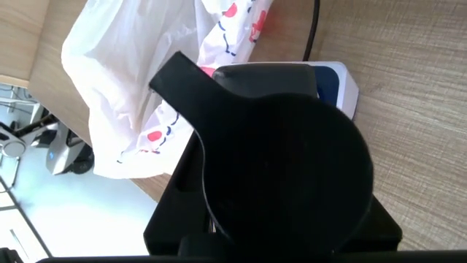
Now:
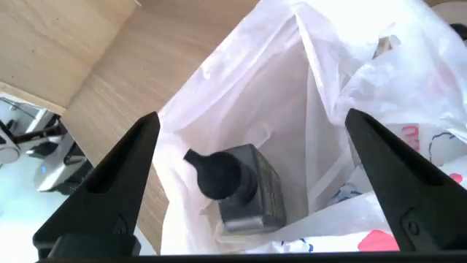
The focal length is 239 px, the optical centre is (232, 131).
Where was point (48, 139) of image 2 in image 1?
[46, 127]
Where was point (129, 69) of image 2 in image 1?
[68, 27]
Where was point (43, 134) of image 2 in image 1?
[41, 124]
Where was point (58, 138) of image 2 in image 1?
[55, 125]
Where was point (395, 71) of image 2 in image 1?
out of view
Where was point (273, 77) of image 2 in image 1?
out of view
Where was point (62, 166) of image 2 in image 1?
[66, 148]
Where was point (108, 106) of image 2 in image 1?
[59, 66]
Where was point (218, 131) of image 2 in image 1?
[130, 50]
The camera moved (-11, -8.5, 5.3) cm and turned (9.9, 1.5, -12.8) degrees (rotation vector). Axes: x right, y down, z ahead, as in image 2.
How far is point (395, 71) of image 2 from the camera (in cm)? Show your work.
Match in image 1: out of view, so can't triangulate
Estimated depth ≈ 21.2 cm
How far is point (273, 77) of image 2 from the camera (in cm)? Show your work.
Match in image 1: out of view, so can't triangulate
Estimated depth ≈ 27.7 cm
